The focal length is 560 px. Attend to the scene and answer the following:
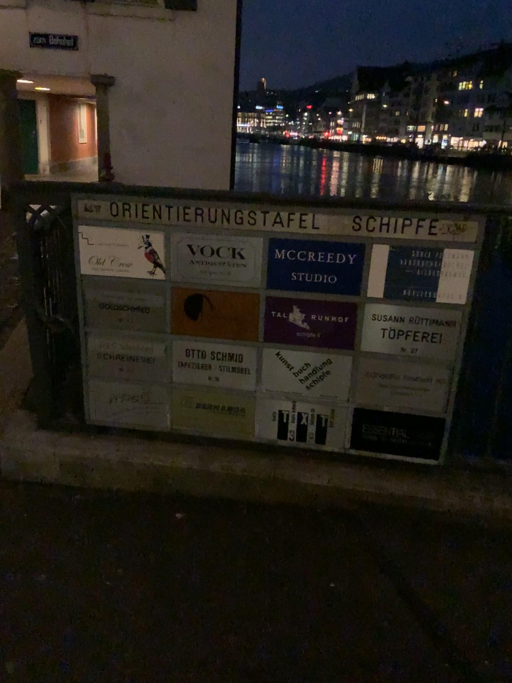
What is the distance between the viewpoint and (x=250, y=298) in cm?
203

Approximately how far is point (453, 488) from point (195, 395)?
1.04 m

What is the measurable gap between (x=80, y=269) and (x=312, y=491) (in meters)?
1.19

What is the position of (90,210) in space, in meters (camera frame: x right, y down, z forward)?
(-0.59, -0.44, 2.03)

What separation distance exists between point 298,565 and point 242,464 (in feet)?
1.56

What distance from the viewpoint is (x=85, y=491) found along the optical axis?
2244mm

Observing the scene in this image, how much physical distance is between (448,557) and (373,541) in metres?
0.25

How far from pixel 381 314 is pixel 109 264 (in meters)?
1.00

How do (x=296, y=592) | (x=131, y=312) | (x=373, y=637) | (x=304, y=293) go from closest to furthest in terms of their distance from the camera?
1. (x=373, y=637)
2. (x=296, y=592)
3. (x=304, y=293)
4. (x=131, y=312)

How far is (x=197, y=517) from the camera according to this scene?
6.83ft

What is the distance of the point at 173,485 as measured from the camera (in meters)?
2.22

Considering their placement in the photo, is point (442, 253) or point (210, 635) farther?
point (442, 253)

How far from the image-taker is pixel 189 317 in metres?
2.09

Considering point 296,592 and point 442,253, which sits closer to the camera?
point 296,592

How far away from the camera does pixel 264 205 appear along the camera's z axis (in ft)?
6.32

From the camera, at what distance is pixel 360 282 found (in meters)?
1.94

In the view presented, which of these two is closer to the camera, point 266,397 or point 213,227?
point 213,227

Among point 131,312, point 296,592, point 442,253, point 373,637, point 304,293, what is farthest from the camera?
point 131,312

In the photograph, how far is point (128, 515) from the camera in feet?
6.90

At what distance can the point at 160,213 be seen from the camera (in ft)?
6.53

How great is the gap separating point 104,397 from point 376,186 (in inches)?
51.8

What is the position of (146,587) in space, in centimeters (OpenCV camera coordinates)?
(-34, 79, 176)

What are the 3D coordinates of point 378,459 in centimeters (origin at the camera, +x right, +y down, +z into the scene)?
(48, 48, 217)
